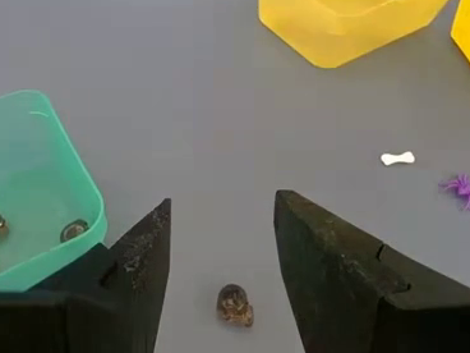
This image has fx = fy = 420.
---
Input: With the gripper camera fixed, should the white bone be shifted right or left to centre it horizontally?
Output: Left.
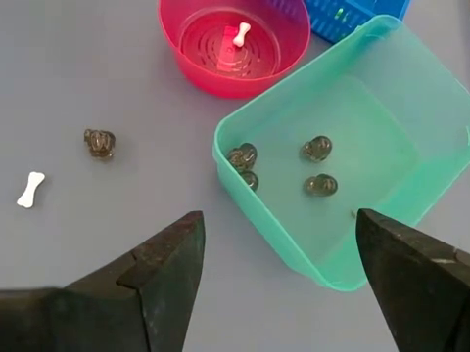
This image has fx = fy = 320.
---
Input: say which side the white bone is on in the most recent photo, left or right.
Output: Left.
